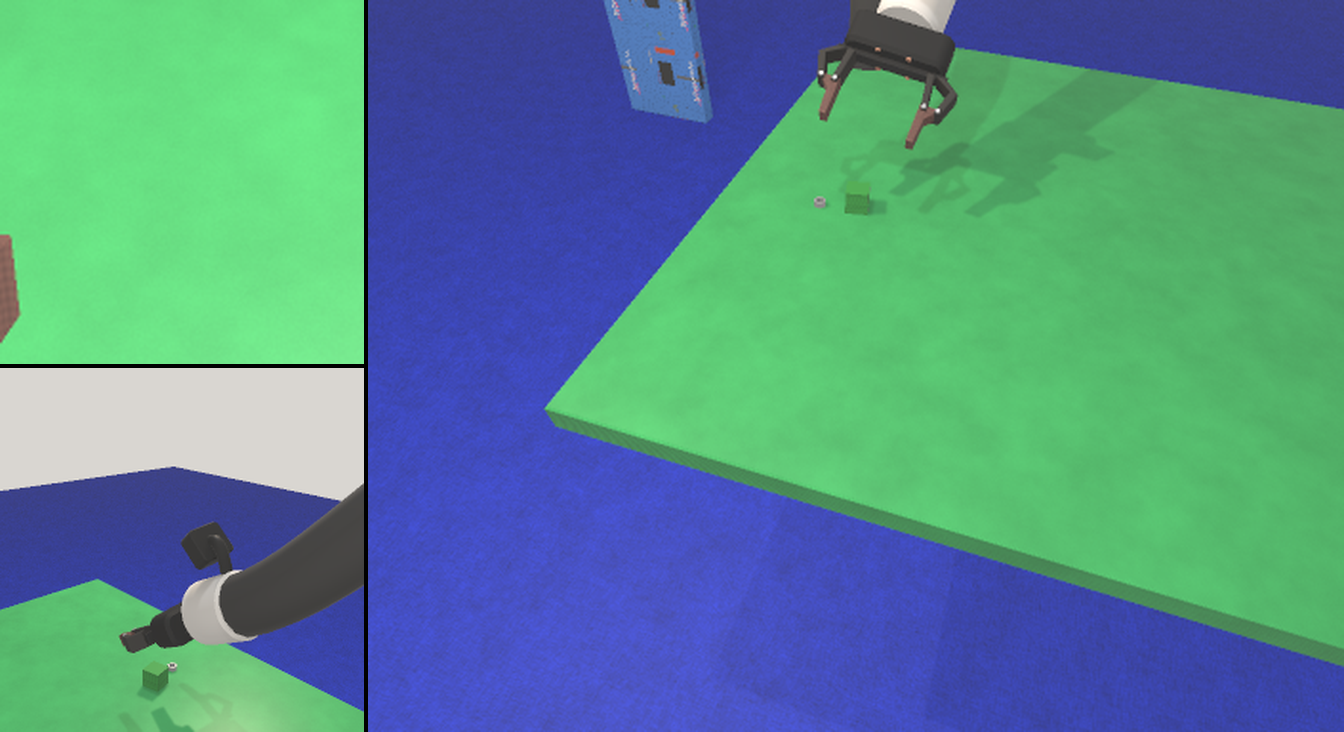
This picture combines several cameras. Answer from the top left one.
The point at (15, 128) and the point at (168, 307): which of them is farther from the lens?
The point at (15, 128) lies farther out.
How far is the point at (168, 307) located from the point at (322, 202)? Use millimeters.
roughly 60 millimetres
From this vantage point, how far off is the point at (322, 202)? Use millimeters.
Roughly 288 millimetres from the viewpoint.
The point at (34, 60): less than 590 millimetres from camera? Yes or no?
yes
